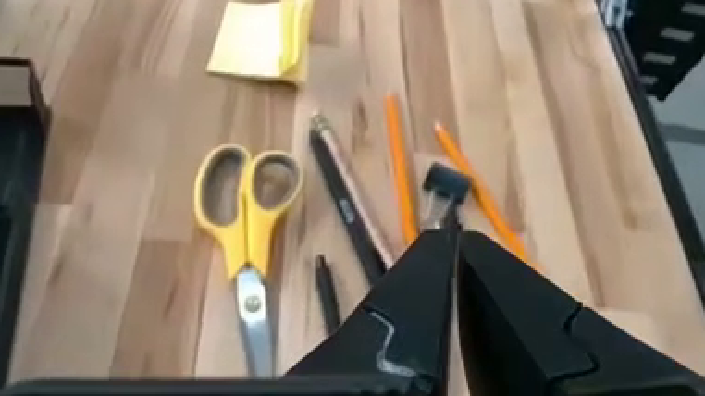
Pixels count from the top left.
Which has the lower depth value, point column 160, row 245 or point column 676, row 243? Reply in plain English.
It's point column 160, row 245.
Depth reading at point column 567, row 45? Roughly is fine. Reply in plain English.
About 589 millimetres from the camera.
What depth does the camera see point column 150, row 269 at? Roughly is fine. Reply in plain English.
Point column 150, row 269 sits about 384 millimetres away.
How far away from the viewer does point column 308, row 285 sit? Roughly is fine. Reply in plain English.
Its depth is about 400 millimetres.
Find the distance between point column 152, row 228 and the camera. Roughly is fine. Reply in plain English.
Point column 152, row 228 sits about 398 millimetres away.
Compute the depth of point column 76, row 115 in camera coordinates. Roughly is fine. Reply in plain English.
Depth: 432 millimetres.
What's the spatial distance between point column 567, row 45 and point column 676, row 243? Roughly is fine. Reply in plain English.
They're about 231 millimetres apart.
